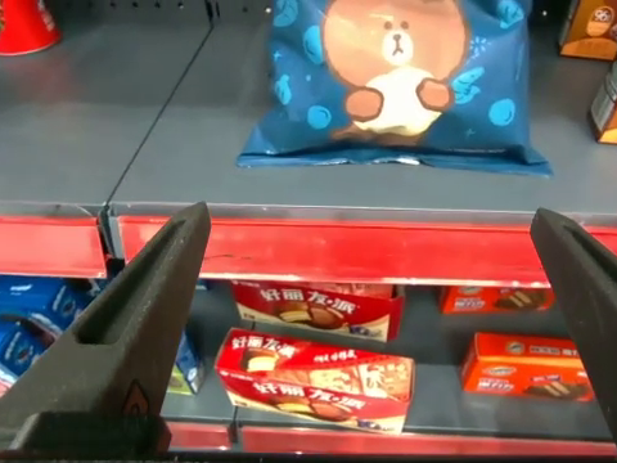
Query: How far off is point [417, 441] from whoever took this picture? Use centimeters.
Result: 51.3
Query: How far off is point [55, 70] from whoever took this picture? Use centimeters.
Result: 38.4
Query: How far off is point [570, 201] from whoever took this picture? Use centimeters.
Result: 24.3
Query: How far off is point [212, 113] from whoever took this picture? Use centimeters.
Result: 32.2
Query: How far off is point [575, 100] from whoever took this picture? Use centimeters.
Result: 31.6
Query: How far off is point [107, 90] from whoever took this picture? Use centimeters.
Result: 35.5
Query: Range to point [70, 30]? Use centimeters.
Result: 43.9
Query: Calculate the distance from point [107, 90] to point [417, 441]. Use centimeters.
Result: 50.5
